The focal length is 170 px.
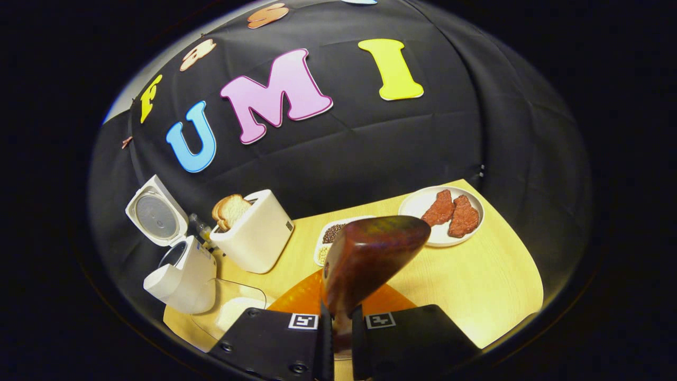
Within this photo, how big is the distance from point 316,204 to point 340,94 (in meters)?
0.452

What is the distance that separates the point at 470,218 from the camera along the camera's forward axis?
270mm

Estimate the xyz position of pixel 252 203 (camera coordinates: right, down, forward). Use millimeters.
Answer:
(-244, 29, 427)

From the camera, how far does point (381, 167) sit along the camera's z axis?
0.566 meters

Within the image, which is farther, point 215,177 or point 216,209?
point 215,177

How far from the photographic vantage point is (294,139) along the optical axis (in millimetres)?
517

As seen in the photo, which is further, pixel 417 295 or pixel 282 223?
pixel 282 223

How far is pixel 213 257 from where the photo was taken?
1.362ft

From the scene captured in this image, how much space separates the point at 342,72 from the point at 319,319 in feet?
1.979

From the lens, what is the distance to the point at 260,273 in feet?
1.198

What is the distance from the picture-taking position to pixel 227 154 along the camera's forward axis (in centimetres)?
53.5

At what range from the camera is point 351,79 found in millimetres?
409

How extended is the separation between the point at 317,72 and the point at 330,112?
16.8cm

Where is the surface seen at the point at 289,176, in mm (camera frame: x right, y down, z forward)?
(-180, -75, 586)

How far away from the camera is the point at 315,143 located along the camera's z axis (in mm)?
524

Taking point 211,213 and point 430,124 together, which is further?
point 211,213

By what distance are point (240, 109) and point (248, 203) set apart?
384 mm
